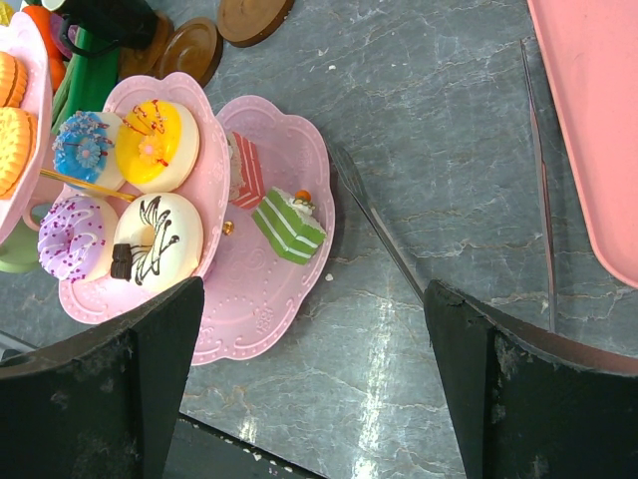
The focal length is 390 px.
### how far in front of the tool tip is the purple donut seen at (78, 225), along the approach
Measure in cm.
11.2 cm

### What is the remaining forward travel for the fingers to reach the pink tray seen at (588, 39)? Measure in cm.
18.9 cm

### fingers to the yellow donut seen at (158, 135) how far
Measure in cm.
17.8 cm

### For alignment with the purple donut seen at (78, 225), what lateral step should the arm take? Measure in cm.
Left: 17.4 cm

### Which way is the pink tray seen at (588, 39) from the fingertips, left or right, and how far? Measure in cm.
Right: 18.9 cm

